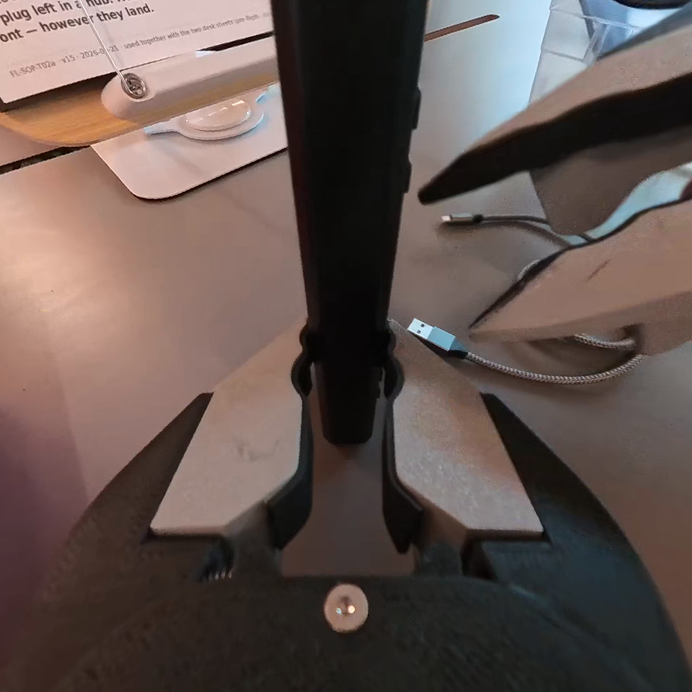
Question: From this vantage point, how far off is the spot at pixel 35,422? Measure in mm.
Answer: 190

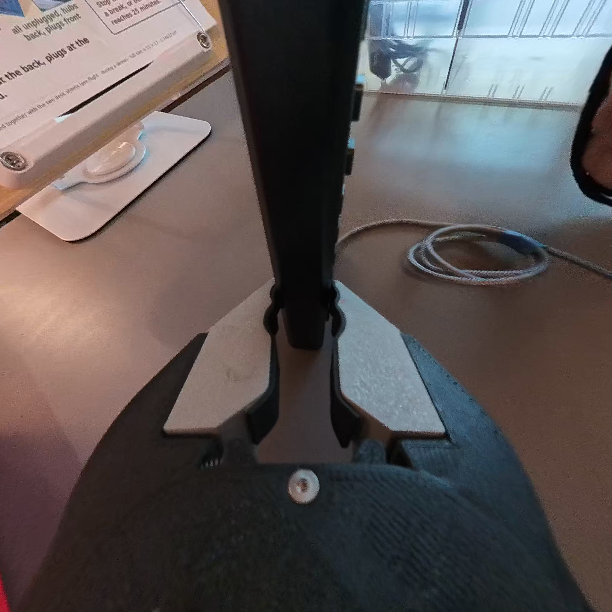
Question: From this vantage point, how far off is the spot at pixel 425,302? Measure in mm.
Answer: 179

